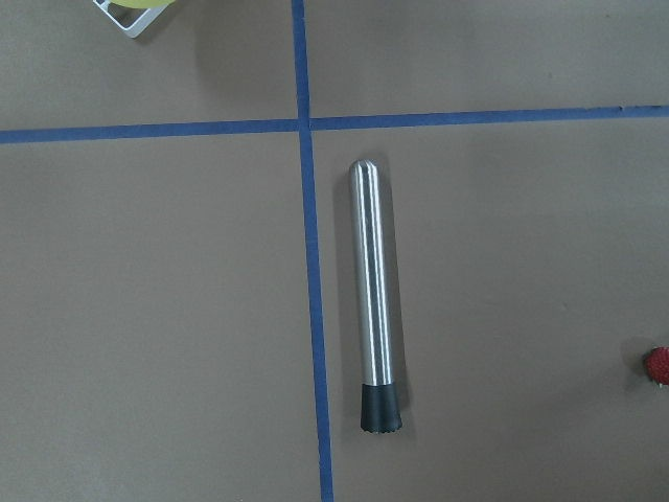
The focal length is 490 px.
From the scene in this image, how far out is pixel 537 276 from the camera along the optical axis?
40.1 cm

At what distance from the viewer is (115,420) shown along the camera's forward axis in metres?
0.374

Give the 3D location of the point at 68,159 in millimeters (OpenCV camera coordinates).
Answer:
(-204, -72, 371)

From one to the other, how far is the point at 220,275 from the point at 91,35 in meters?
0.209

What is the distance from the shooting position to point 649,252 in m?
0.409

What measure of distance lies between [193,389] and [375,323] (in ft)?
0.494

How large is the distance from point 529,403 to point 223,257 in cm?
27.6

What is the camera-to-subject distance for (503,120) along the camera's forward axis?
39.9cm

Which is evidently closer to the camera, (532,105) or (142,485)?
(142,485)

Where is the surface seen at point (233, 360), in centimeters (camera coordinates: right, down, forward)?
(-8.0, 8.4, 38.2)

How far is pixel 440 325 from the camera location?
395 millimetres

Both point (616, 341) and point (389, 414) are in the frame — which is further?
point (616, 341)

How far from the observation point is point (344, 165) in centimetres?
38.9

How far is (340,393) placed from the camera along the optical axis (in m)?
0.388

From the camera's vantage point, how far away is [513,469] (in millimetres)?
400

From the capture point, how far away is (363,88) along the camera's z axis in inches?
15.34

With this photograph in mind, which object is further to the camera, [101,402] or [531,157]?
[531,157]

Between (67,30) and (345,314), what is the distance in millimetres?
307

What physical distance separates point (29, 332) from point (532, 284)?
39.8cm

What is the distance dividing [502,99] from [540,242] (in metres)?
0.121

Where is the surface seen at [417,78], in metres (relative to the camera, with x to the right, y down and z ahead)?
(0.067, -0.141, 0.393)
